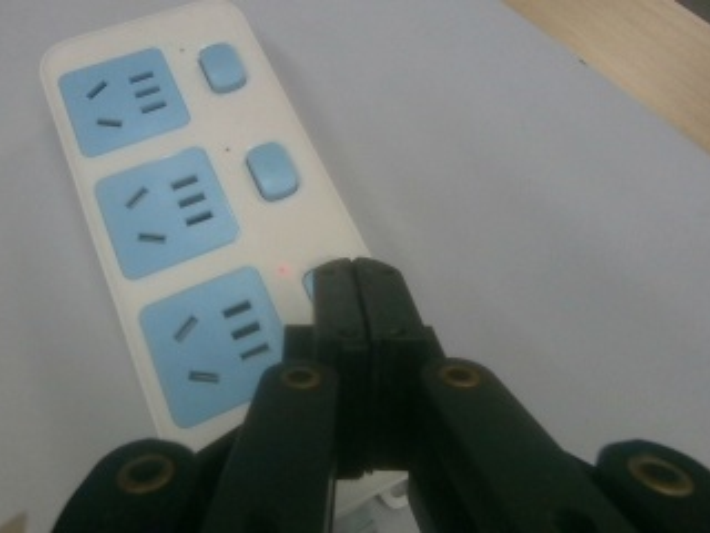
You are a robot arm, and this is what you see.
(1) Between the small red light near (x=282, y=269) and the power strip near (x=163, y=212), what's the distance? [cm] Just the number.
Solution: 3.9
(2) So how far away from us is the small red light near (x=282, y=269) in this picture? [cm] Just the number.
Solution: 13.4
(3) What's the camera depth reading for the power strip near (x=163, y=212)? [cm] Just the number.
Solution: 13.5
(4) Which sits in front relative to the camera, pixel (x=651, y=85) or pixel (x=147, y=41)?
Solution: pixel (x=147, y=41)
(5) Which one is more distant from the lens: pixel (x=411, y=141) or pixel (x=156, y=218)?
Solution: pixel (x=411, y=141)
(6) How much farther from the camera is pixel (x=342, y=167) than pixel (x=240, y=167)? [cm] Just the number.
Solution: 3.9
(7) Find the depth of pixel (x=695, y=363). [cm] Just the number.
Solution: 17.5
